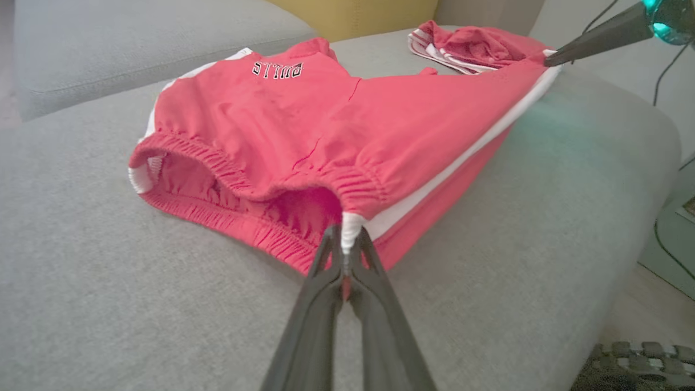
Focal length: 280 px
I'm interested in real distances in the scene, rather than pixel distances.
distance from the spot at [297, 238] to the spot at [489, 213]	15.6 centimeters
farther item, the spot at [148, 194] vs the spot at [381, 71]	the spot at [381, 71]
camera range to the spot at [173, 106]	18.5 centimeters
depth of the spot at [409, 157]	12.6 centimeters
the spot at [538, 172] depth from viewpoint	26.4 centimeters
